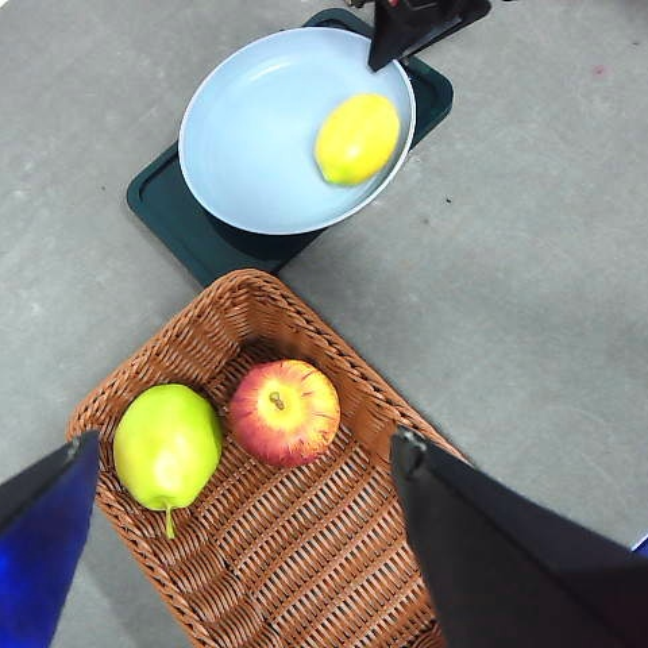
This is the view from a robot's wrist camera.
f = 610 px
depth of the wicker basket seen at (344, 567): 42.0 centimetres.
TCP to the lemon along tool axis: 39.2 centimetres.
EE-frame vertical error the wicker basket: Down 23.1 centimetres.
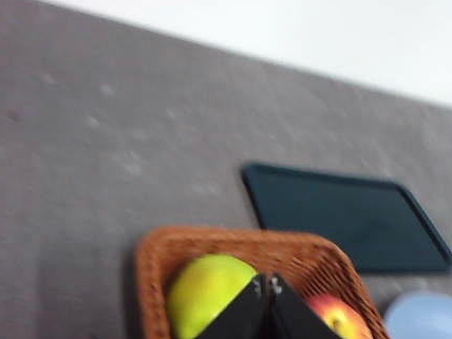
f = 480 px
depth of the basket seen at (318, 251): 44.0 centimetres.
